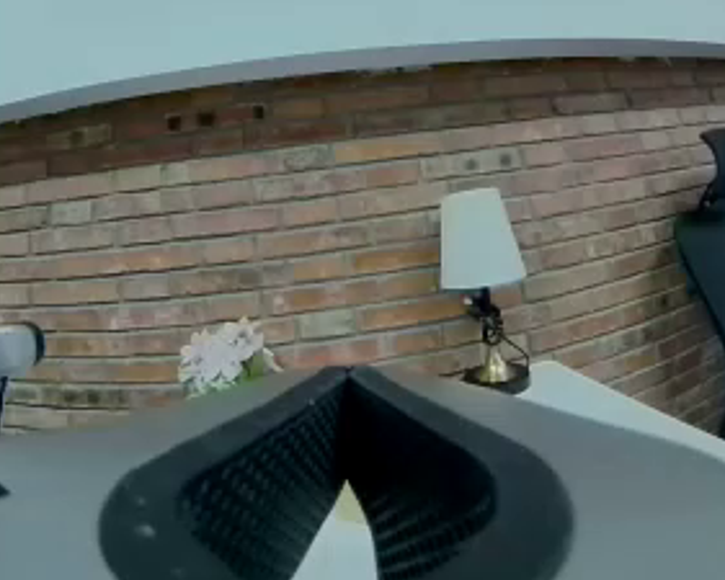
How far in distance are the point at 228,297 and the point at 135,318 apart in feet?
0.714

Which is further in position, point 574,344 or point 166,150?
point 574,344

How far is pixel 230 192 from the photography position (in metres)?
0.785

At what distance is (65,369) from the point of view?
79.0 centimetres

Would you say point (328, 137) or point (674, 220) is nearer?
point (328, 137)

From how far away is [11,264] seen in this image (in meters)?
0.755

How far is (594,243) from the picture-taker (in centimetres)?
86.8

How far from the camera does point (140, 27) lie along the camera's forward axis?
1.938ft

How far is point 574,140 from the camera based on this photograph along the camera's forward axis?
0.842m

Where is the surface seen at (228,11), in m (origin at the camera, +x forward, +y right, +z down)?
(0.607, -0.266, -0.534)

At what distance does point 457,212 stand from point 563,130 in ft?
1.352

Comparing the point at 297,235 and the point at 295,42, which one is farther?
the point at 297,235

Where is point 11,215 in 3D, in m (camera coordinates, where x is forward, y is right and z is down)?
(0.743, -0.854, -0.132)

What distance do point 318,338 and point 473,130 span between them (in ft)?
1.880

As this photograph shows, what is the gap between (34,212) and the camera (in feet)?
2.454

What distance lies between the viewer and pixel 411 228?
32.47 inches

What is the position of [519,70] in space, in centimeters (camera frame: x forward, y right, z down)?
(81.3, 39.5, -51.2)

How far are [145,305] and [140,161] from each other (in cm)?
32.2

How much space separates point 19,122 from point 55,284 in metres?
0.434

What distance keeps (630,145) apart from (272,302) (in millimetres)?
964

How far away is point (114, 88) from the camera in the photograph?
0.637 metres
